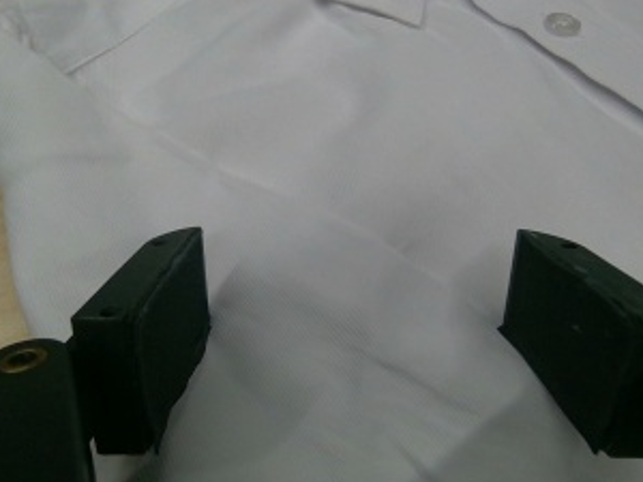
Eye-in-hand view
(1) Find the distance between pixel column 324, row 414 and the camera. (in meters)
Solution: The camera is 0.087 m from pixel column 324, row 414.
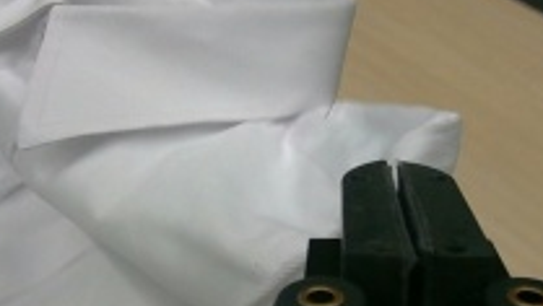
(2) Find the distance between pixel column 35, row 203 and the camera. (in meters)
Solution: The camera is 0.291 m from pixel column 35, row 203.
